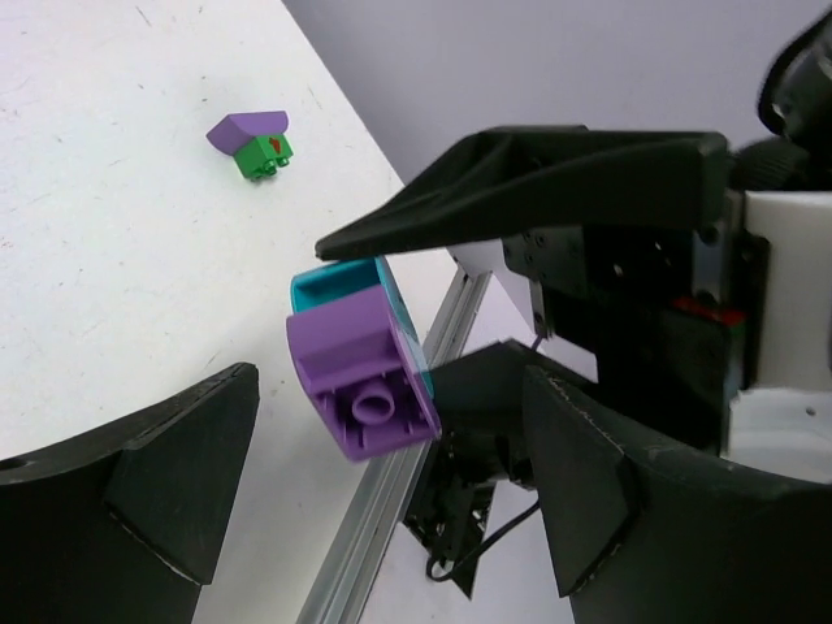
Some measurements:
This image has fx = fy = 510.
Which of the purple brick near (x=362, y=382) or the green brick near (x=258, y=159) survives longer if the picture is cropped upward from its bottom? the green brick
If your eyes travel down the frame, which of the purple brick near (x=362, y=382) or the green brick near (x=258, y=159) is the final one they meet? the purple brick
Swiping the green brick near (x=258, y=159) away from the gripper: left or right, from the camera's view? left
